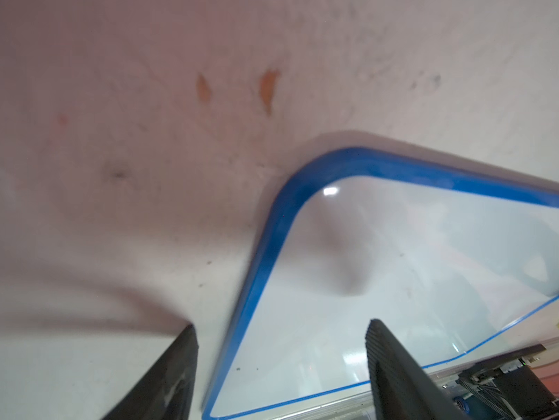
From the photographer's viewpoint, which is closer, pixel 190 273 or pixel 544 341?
pixel 190 273

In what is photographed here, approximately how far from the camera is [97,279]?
6.7 cm

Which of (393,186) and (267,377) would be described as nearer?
(393,186)

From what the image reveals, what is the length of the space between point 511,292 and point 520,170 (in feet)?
0.472

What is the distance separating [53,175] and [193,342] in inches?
2.88

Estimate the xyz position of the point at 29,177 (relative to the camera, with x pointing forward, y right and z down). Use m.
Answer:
(0.045, -0.050, -0.006)

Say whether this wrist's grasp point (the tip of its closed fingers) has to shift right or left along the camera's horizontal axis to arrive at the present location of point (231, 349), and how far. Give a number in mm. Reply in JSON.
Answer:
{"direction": "left", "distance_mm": 21}

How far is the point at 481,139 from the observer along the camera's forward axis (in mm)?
68

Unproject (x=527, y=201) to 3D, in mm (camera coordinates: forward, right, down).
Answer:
(93, 96, -3)

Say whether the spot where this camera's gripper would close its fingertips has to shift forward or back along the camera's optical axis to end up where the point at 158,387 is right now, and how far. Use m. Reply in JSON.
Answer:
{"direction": "back", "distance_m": 0.029}

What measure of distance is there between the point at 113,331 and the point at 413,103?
116 millimetres

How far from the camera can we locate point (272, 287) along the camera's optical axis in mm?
90

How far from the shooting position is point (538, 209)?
0.100m

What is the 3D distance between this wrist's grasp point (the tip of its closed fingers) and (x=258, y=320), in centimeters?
1.1

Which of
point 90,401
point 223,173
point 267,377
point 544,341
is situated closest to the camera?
point 223,173

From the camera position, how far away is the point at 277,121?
0.051 meters

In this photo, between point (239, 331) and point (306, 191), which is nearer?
point (306, 191)

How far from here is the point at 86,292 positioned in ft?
0.225

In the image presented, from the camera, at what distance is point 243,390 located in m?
0.157

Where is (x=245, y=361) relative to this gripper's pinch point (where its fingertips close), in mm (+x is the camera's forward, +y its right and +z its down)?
(31, -16, 27)

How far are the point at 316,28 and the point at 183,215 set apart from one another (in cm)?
4.9

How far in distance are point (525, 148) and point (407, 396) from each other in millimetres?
81

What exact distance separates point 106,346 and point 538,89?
15.8 cm

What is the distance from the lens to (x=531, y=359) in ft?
1.507

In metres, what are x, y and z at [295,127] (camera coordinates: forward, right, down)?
(0.053, 0.003, -0.017)

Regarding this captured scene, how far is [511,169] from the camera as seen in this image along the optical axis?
80 millimetres

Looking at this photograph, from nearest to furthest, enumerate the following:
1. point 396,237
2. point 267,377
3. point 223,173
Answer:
1. point 223,173
2. point 396,237
3. point 267,377
